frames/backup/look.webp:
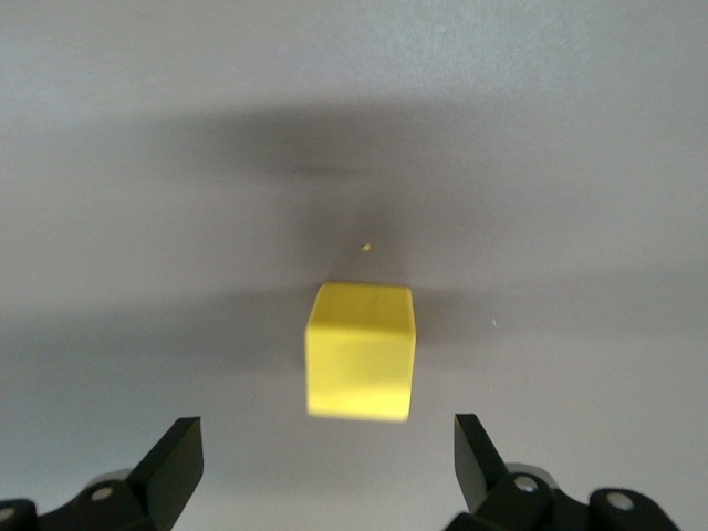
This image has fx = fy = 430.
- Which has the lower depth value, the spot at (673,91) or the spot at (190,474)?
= spot at (190,474)
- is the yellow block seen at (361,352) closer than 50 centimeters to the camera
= Yes.
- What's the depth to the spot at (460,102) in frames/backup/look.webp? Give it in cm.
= 19.0
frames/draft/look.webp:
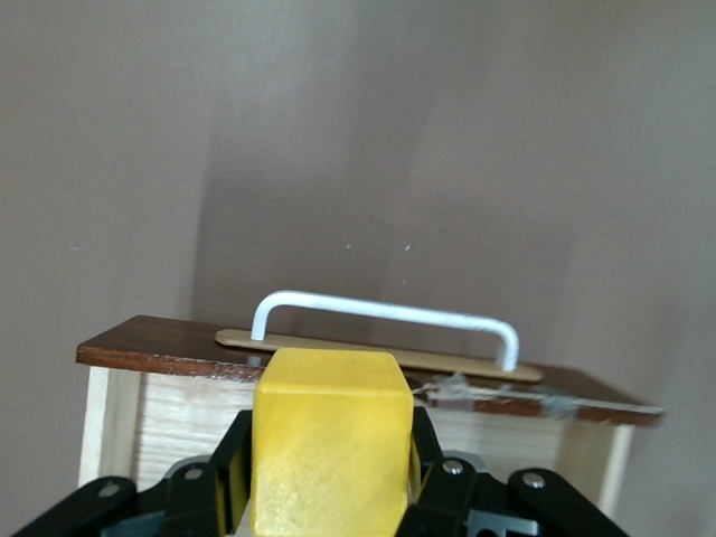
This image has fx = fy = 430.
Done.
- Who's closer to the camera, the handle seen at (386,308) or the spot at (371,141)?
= handle seen at (386,308)
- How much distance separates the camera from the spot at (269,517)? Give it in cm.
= 13.4
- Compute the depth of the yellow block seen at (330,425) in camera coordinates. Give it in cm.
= 13.3
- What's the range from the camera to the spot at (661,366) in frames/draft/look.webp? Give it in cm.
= 45.9
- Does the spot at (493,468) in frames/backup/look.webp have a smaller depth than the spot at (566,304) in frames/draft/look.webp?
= Yes.
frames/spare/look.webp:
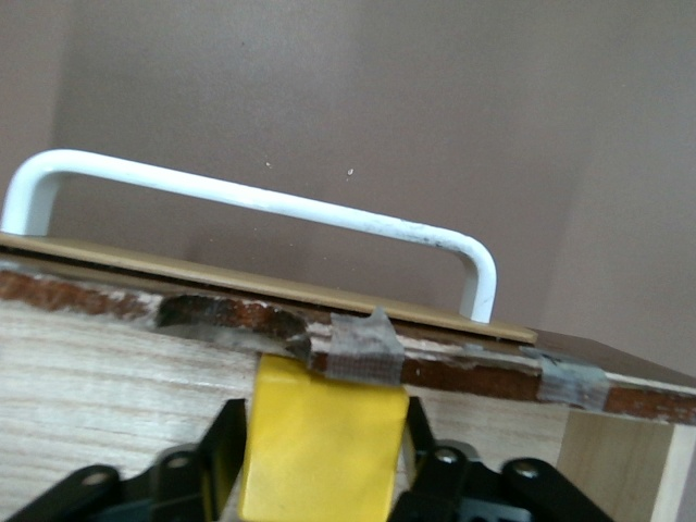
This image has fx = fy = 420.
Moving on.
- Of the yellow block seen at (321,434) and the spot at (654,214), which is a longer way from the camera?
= spot at (654,214)
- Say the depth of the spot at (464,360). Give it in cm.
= 11.5
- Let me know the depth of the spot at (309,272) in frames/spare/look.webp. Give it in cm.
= 28.7
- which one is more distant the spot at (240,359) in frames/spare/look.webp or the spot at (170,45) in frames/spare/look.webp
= spot at (170,45) in frames/spare/look.webp
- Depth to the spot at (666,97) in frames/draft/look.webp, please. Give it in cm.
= 40.9
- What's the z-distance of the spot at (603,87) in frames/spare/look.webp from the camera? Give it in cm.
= 29.3
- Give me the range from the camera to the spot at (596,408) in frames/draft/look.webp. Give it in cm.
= 24.3
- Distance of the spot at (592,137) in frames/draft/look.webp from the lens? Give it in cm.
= 40.6
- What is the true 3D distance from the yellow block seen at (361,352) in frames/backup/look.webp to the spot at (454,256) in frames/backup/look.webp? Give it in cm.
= 7.3
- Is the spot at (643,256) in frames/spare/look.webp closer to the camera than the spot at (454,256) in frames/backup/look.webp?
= No.
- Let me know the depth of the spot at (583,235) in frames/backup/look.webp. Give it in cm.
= 20.8
